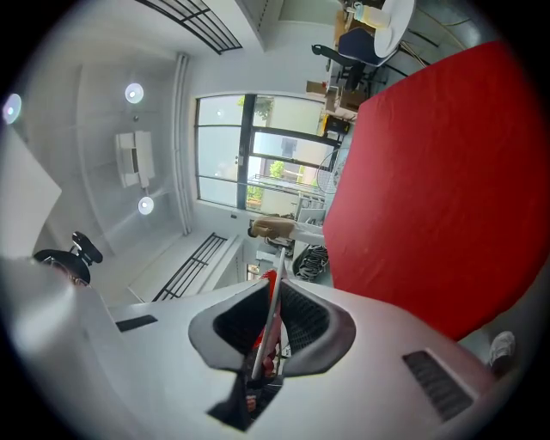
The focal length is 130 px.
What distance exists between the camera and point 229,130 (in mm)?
3163

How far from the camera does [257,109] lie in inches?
110.78

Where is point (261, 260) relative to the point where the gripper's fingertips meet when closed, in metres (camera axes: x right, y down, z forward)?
(-0.440, 1.418, 4.281)

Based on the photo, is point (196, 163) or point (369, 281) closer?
point (369, 281)

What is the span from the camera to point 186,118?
2.781 metres

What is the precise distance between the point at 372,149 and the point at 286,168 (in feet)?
11.069

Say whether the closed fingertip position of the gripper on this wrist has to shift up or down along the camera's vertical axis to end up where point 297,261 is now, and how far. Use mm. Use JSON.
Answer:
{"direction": "down", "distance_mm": 887}

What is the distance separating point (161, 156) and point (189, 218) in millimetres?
2350

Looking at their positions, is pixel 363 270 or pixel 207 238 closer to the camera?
pixel 363 270

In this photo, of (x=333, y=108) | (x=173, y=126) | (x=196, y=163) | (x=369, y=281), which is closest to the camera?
(x=369, y=281)

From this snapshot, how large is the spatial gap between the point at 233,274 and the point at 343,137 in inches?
224.11

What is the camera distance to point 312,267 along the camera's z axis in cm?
254.5

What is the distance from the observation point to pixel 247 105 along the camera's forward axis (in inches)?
107.84

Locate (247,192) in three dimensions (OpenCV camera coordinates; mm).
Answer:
(-831, -804, 3973)

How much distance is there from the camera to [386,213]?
25.6 centimetres

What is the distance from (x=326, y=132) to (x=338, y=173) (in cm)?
217.8

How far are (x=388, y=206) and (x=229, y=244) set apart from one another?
4.303 metres

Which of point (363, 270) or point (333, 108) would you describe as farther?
point (333, 108)

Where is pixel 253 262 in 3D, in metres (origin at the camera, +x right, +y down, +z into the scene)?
(-0.810, 1.732, 4.939)

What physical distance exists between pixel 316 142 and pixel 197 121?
11.904 feet

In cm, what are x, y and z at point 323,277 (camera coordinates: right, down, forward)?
(94.1, 112.6, 228.8)

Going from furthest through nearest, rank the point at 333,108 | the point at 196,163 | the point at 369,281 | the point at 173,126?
the point at 196,163
the point at 173,126
the point at 333,108
the point at 369,281

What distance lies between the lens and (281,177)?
3.677 metres

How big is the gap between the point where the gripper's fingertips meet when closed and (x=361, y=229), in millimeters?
369

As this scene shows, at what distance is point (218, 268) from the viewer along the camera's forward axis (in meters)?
3.272

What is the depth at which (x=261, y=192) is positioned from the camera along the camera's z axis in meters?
3.888

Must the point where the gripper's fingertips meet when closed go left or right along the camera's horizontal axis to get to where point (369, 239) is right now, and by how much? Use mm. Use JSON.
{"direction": "right", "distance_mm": 265}
